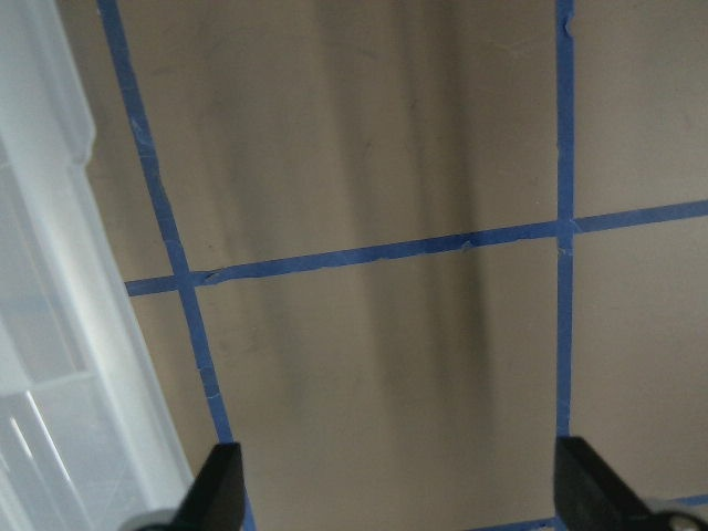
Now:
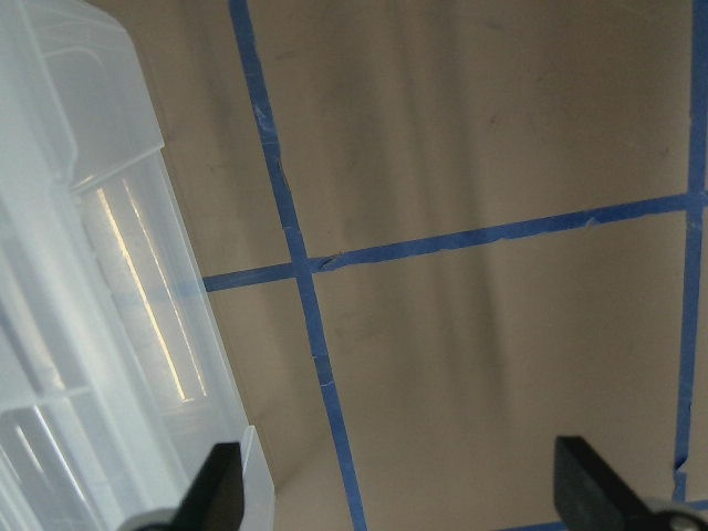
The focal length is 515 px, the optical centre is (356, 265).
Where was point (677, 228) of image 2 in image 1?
[549, 253]
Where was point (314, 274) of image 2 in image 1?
[197, 288]
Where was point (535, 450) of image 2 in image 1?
[421, 463]
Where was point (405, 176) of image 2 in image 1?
[284, 194]
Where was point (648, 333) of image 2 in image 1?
[525, 353]
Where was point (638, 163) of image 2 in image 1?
[510, 190]
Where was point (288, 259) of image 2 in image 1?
[170, 272]
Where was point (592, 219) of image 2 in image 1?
[467, 242]
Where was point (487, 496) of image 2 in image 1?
[376, 507]
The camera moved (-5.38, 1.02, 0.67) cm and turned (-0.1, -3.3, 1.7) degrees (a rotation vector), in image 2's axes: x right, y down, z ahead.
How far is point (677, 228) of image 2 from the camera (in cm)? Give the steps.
In image 1: (549, 253)
Lens distortion: small
With the camera's turn undone = (549, 253) rotated by (0.1, 3.3, -1.7) degrees = (583, 246)
Parallax in x = 583 − 677 = -94 px
Pixels from centre = 583 − 356 = 227 px
Depth = (focal length × move right − pixels from centre × move ahead) / parallax = (515 × (-5.38) − 227 × 0.67) / (-94) = (-2770.7 − 152.09) / (-94) = -2922.79 / (-94) = 31.1 cm
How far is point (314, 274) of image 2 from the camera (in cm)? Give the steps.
In image 1: (197, 288)
Lens distortion: small
With the camera's turn undone = (197, 288) rotated by (0.1, 3.3, -1.7) degrees = (230, 291)
Parallax in x = 230 − 314 = -84 px
Pixels from centre = 230 − 356 = -126 px
Depth = (focal length × move right − pixels from centre × move ahead) / parallax = (515 × (-5.38) − (-126) × 0.67) / (-84) = (-2770.7 − (-84.42)) / (-84) = -2686.28 / (-84) = 32.0 cm
